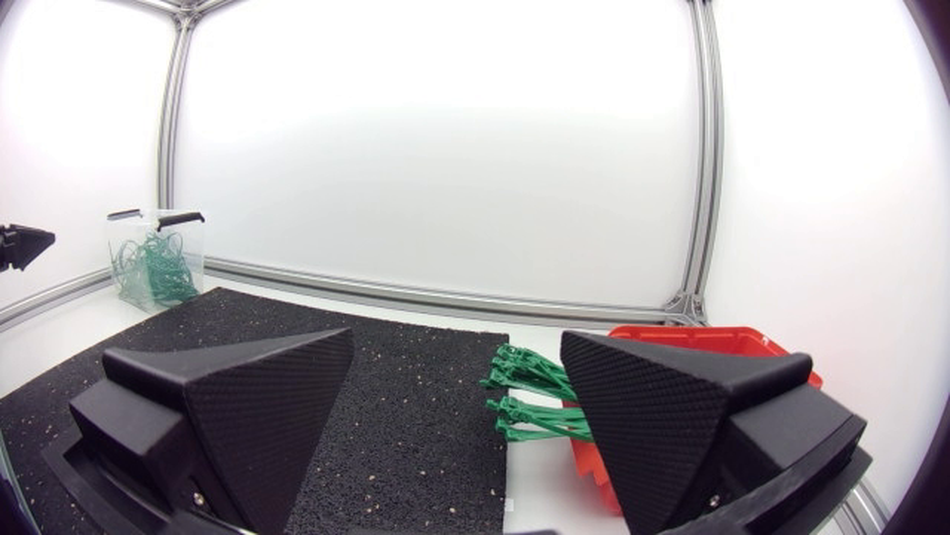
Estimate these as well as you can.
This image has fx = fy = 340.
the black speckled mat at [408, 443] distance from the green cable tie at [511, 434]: 11.5 centimeters.
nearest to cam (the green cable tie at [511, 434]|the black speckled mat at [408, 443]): The green cable tie.
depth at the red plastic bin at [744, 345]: 26.7 centimeters.
